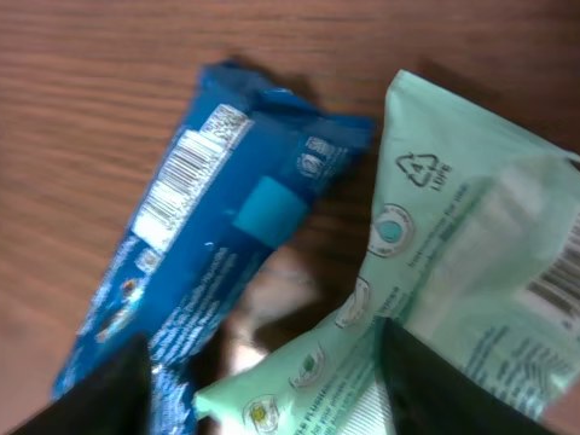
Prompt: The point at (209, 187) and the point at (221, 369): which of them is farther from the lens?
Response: The point at (221, 369)

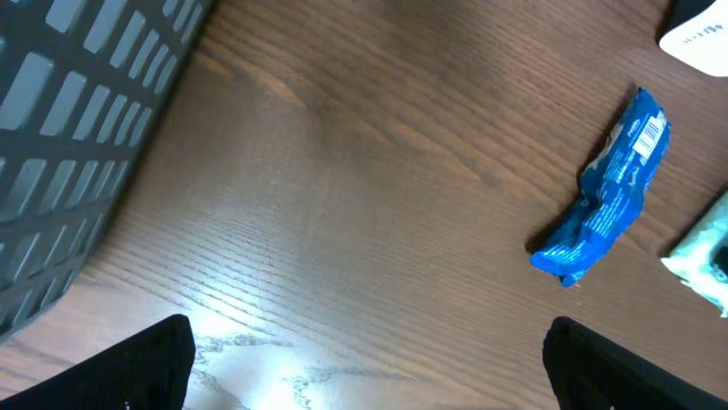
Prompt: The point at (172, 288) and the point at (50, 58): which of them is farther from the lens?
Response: The point at (172, 288)

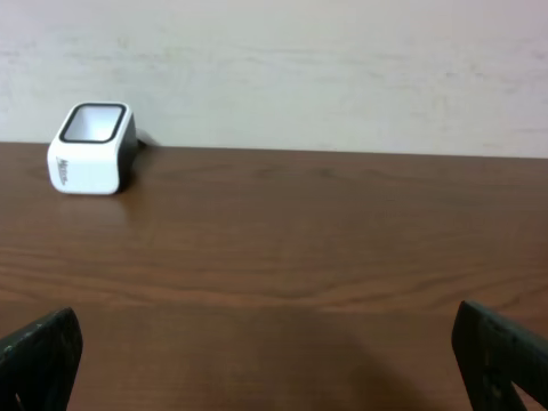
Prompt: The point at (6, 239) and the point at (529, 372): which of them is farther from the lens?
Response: The point at (6, 239)

